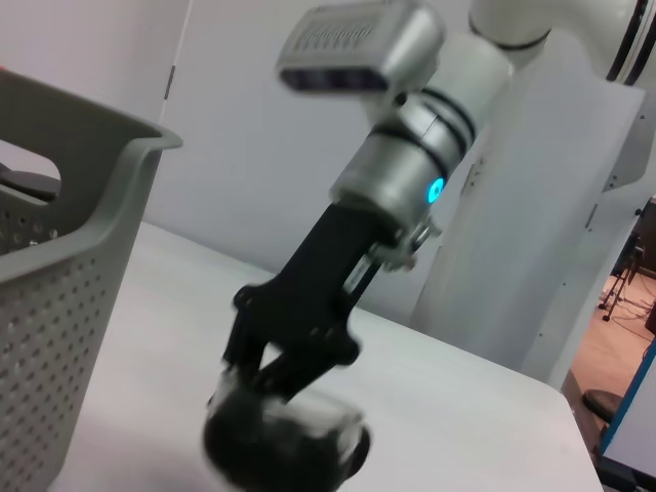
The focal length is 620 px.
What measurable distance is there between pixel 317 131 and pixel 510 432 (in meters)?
0.43

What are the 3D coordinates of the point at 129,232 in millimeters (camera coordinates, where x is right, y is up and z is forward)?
(-89, 8, 293)

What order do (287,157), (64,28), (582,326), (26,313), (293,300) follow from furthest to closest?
(582,326), (287,157), (64,28), (293,300), (26,313)

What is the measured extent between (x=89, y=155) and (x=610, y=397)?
301.7cm

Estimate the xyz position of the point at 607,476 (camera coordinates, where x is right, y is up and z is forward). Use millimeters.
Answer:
(1008, -798, 2220)

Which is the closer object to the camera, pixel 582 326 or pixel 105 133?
pixel 105 133

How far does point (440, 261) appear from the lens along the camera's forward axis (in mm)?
823

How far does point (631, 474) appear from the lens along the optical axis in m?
2.29

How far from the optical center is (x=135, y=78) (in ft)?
2.51

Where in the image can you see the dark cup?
(281, 437)

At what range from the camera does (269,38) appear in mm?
793

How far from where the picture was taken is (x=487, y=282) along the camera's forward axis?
88.9cm

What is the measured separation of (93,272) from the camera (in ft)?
0.89

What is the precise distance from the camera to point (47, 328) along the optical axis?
0.804ft

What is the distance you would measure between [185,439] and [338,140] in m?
0.49

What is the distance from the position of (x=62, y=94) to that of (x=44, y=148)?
0.101 feet

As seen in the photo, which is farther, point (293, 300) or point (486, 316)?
point (486, 316)

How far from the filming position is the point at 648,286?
508.0 cm
